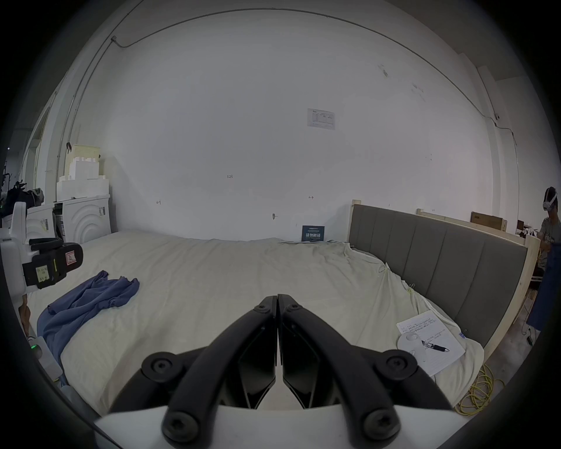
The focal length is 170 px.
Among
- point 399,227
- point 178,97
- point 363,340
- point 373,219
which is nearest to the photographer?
point 363,340

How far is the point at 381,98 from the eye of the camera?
1068 millimetres

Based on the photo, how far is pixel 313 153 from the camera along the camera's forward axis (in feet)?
3.819

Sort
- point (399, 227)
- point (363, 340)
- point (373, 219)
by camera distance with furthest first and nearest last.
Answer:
point (373, 219), point (399, 227), point (363, 340)

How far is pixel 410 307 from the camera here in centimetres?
40.3

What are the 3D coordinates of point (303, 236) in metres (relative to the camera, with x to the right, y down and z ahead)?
(0.176, 0.090, 1.275)

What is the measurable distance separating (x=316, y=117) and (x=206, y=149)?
2.920 ft

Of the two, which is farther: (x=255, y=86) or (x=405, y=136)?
(x=405, y=136)

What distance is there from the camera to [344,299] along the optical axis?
51.1 centimetres

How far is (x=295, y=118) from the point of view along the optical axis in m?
1.103

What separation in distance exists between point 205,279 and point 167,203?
93.8 centimetres

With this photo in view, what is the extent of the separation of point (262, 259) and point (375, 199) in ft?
3.492

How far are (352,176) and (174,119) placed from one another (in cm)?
156.5

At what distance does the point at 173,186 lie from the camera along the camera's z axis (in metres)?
1.140

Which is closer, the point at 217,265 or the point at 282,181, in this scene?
the point at 217,265

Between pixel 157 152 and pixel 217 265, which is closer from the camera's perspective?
pixel 217 265

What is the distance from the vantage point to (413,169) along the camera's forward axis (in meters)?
1.223

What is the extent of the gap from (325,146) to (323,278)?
0.986m

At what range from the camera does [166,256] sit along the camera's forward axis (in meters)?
0.740

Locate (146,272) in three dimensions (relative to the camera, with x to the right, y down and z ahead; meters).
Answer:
(-0.583, 0.207, 0.548)

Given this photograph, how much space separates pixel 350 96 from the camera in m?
1.068

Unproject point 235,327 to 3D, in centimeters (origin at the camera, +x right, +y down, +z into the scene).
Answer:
(-2.1, 4.8, 6.7)

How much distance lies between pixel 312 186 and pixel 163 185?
121.5 cm
